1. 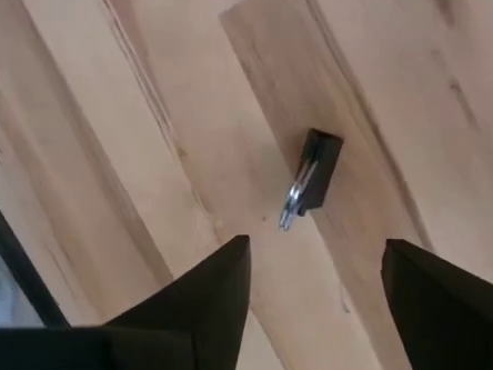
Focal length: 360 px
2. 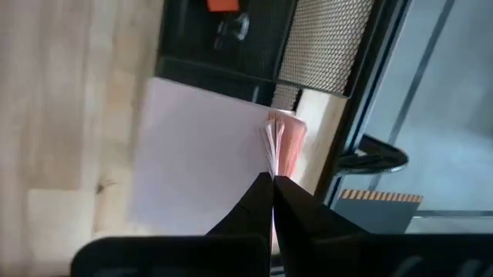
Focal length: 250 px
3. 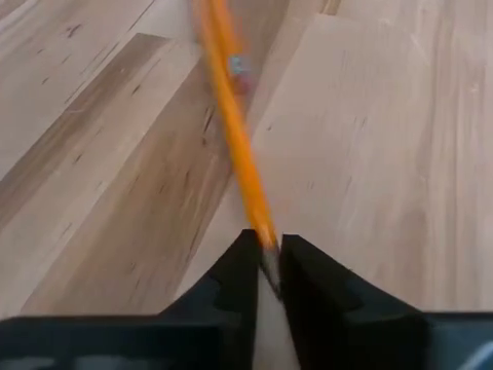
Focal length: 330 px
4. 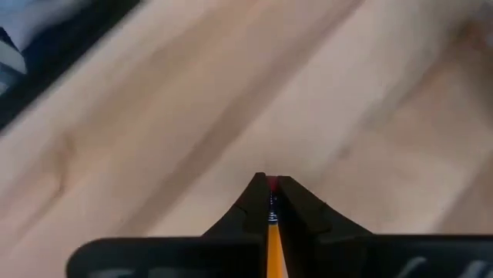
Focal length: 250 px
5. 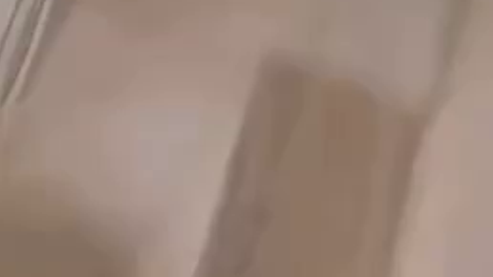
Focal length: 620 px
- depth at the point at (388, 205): 13.9 centimeters
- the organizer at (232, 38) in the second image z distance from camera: 20.3 centimeters
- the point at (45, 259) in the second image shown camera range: 21.3 centimeters
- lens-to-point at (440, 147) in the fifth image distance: 14.5 centimeters
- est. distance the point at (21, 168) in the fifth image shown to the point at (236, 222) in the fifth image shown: 4.4 centimeters
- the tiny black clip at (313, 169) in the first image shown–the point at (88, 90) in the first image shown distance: 12.0 centimeters
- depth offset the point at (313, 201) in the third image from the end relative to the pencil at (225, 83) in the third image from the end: -2.4 centimeters
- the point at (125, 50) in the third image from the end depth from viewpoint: 13.8 centimeters
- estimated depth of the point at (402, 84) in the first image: 13.2 centimeters
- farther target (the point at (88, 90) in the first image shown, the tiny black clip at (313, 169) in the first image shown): the point at (88, 90) in the first image shown
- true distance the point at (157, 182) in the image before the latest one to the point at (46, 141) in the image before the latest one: 5.7 centimeters
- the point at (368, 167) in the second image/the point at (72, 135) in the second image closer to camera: the point at (72, 135) in the second image
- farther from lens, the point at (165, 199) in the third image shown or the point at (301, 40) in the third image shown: the point at (301, 40) in the third image shown
